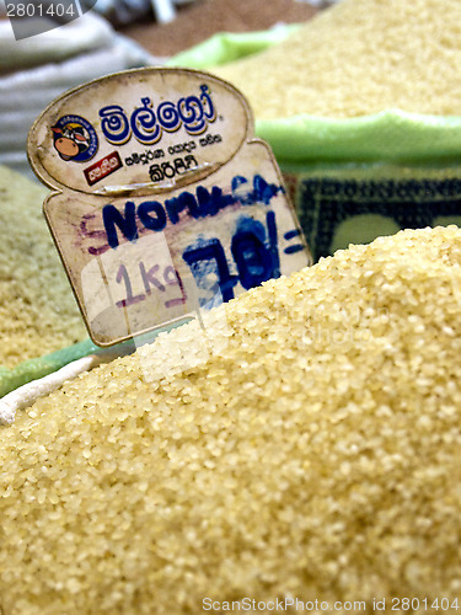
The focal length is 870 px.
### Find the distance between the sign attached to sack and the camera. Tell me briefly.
Close to 22.0 inches.

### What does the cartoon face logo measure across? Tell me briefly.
About 1.2 inches, judging by the image.

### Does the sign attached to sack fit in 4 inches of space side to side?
No.

